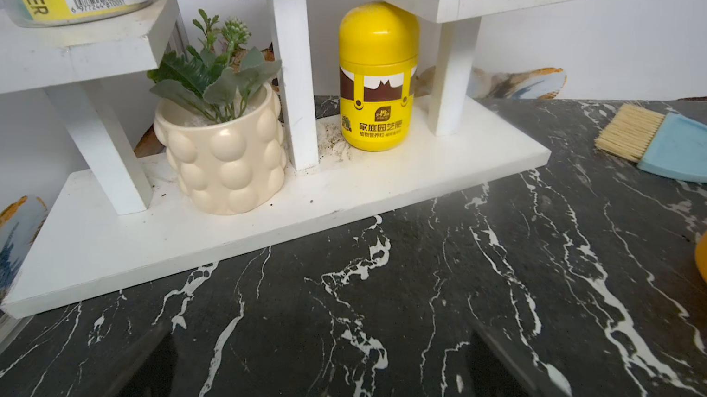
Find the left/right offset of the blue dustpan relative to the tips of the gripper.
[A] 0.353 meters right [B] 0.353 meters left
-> A
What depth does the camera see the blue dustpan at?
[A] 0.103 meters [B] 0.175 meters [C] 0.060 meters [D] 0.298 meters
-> D
